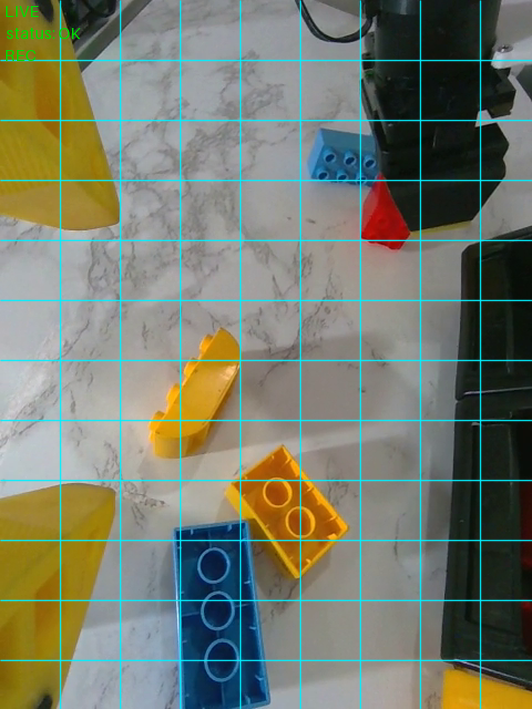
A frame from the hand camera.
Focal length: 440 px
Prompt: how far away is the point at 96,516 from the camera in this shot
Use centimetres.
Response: 7.9 cm

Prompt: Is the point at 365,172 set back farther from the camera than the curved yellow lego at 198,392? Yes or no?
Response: yes

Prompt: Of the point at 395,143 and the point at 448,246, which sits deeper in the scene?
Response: the point at 448,246

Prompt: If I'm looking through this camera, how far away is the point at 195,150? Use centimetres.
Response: 33.0 cm

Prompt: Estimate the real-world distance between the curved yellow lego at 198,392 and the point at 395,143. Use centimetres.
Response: 15.5 cm

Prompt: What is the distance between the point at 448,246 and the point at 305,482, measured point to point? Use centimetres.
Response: 23.3 cm

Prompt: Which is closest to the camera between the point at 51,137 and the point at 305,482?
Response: the point at 51,137

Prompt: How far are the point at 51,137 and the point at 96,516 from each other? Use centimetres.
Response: 6.3 cm

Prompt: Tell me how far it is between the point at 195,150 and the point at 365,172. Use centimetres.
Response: 13.2 cm

